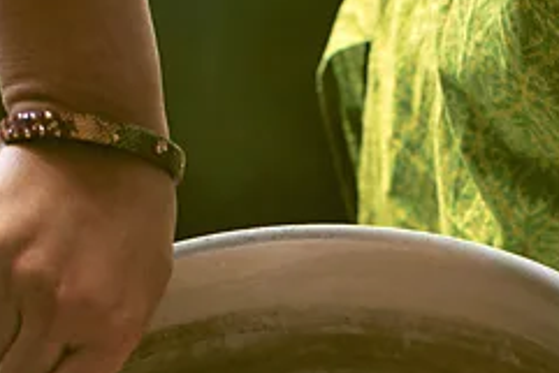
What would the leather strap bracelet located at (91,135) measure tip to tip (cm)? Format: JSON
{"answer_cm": 5.8}

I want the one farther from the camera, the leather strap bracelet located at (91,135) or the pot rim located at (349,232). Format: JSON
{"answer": "pot rim"}

